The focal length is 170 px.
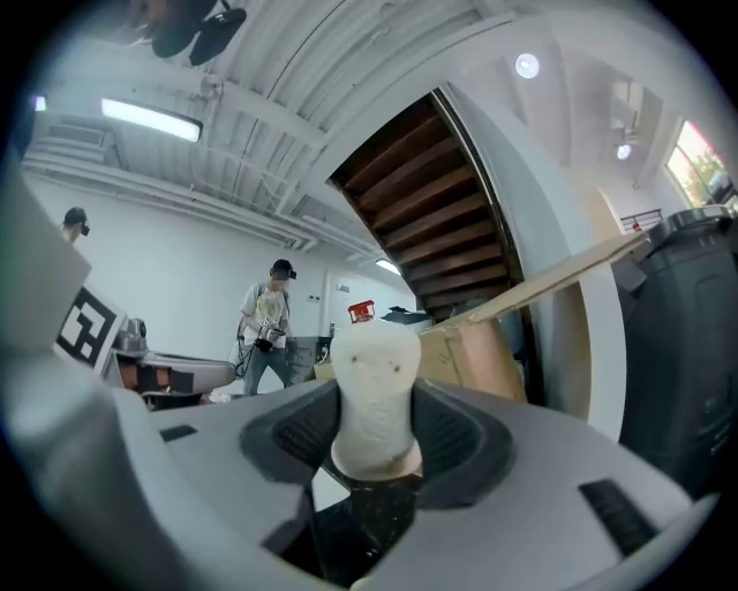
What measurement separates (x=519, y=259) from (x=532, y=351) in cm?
110.2

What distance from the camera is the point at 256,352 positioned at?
1277 millimetres

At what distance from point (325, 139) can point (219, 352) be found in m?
2.556

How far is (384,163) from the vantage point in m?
1.451

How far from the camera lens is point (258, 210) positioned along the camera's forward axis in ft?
7.085

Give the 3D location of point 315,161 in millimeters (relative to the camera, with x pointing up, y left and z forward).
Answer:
(1229, 558, 1369)

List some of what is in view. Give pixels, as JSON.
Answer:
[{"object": "soap", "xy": [371, 398]}]

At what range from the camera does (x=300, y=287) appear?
267.5 cm

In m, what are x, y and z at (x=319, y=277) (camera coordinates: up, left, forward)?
(0.240, 0.966, 2.995)

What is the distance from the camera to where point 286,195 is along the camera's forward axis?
5.418ft

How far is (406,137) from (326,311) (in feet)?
8.728

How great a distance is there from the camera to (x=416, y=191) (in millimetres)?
1605

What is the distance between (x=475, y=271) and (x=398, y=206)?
1234 mm

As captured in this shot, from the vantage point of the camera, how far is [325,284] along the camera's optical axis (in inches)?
120.03

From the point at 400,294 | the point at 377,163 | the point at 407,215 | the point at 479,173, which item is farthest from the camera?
the point at 400,294

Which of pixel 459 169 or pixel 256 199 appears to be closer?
pixel 459 169

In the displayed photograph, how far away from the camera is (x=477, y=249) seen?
1.771m

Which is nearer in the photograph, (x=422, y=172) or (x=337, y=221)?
(x=422, y=172)
